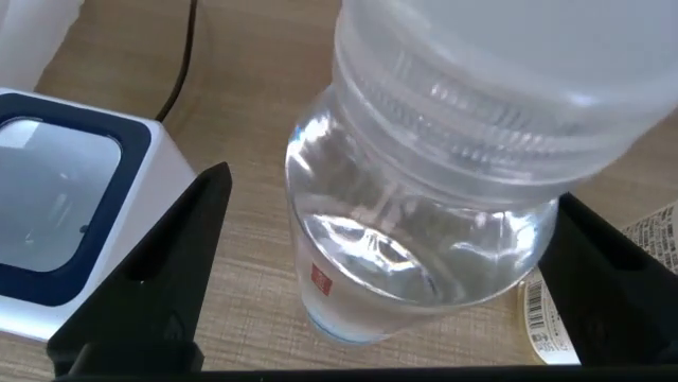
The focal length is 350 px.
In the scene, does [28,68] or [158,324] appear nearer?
[158,324]

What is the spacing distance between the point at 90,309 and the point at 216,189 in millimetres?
45

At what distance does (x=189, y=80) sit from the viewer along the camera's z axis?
0.28 meters

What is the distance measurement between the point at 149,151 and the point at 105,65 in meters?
0.17

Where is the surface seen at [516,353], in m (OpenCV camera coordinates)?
(0.108, 0.101, 0.210)

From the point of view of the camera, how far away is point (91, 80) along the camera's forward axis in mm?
273

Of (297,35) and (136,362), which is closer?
(136,362)

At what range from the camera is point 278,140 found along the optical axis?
0.27m

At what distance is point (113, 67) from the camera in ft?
0.92

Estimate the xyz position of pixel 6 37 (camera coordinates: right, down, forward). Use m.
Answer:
(-0.200, -0.091, 0.204)

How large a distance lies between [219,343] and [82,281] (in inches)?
3.26

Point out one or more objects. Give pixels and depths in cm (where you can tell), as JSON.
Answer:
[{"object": "scanner", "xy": [64, 202], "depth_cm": 16.3}, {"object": "bottle", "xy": [424, 212]}, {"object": "barcode label", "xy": [537, 313], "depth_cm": 19.4}]

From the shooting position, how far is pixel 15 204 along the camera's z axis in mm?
161

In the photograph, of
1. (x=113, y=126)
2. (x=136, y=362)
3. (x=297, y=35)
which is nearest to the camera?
(x=136, y=362)

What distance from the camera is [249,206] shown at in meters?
0.24

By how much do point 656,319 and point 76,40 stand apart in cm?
39.0

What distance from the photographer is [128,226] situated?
0.16m

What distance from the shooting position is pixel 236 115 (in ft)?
0.89
